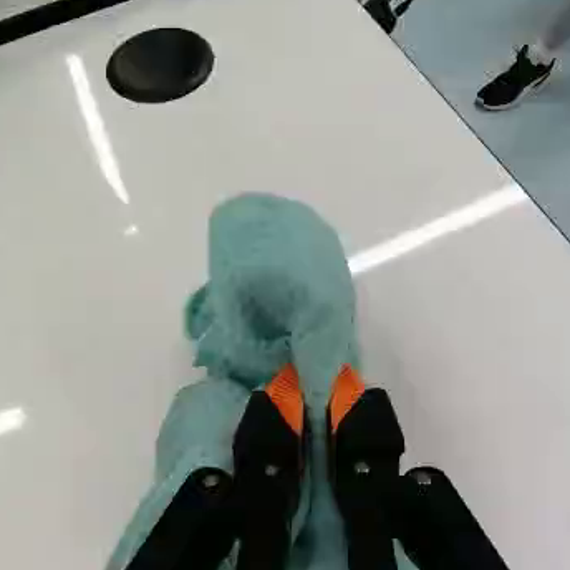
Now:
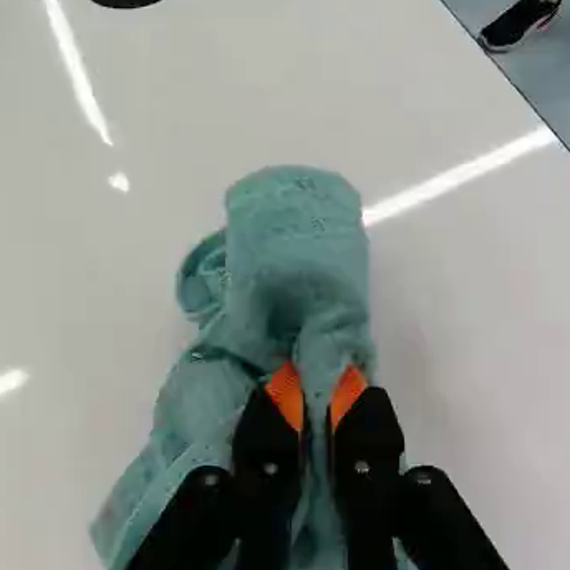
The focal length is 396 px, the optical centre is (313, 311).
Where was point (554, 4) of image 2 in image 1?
[547, 67]
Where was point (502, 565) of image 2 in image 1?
on the gripper
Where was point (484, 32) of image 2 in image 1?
[481, 93]
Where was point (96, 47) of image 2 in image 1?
[122, 138]
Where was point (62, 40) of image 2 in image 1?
[89, 131]
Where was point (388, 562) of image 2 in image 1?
on the gripper
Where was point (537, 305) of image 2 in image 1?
[549, 400]
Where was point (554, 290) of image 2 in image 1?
[564, 385]
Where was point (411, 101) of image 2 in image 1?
[419, 194]
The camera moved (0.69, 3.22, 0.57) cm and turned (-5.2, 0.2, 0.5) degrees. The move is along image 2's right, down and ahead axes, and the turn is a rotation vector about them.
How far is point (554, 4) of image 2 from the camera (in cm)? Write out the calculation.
Same point in image 1: (547, 67)
Lens distortion: too large to triangulate
Depth ≈ 120.8 cm
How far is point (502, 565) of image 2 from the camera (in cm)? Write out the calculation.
Same point in image 1: it moves with the camera, so can't triangulate
Depth ≈ 9.7 cm
